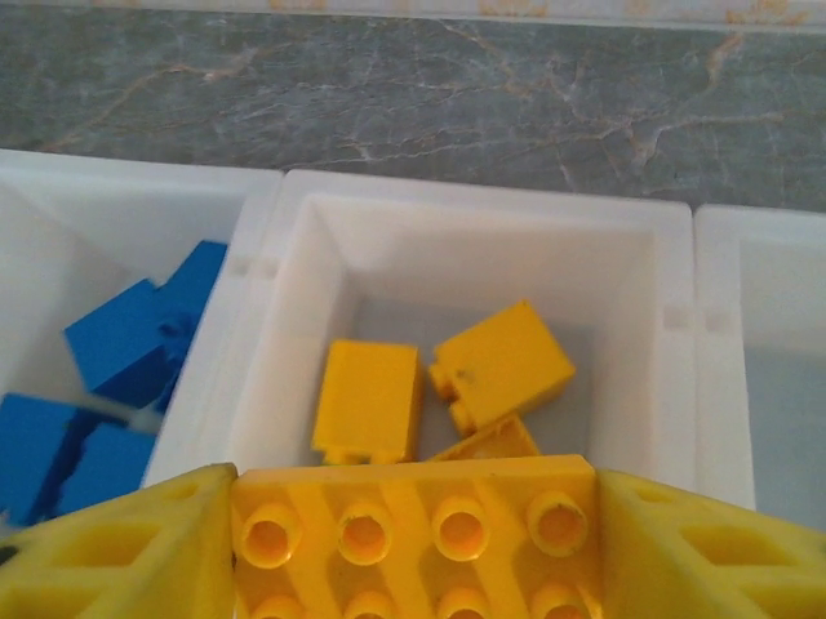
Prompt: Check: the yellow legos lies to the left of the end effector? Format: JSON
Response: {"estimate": false}

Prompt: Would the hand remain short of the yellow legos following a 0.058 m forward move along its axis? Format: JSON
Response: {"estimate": true}

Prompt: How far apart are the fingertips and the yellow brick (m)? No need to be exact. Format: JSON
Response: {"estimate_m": 0.01}

